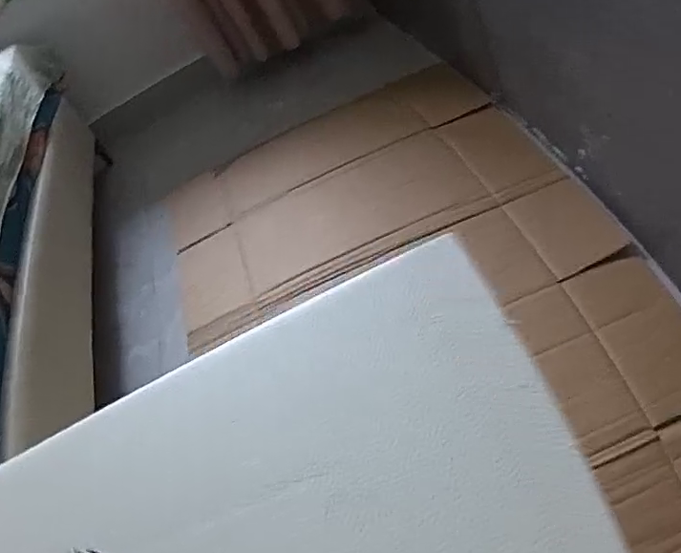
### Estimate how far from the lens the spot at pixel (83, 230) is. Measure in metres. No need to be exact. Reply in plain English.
Depth: 1.09 m.

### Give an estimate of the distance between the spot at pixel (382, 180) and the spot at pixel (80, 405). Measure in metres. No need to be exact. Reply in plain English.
Close to 0.63 m.

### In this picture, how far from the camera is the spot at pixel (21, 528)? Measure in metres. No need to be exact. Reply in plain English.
About 0.24 m from the camera.

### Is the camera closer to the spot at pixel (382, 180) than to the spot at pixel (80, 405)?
No.

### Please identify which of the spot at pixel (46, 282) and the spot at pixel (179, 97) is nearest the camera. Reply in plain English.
The spot at pixel (46, 282) is in front.

